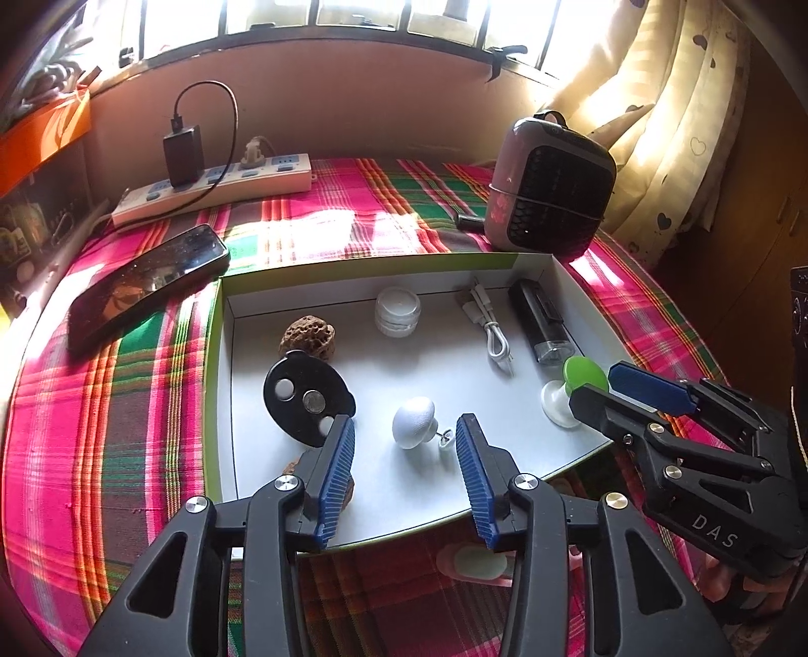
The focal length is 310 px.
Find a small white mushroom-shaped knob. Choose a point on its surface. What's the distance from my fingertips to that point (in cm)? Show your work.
Where the fingertips would meet: at (403, 424), depth ≈ 13.1 cm
Small white mushroom-shaped knob: at (414, 415), depth ≈ 13.3 cm
Ahead = object depth − fingertip depth = 13.3 − 13.1 = 0.2 cm
Right of the fingertips ≈ 0.5 cm
Down from the fingertips ≈ -0.4 cm
Straight-line distance = √(ahead² + right² + down²) = √(0.2² + 0.5² + (-0.4)²) = 0.7 cm
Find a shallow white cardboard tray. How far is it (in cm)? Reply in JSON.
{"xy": [404, 500], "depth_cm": 13.0}
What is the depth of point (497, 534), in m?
0.063
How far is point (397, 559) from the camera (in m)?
0.112
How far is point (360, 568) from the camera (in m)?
0.107
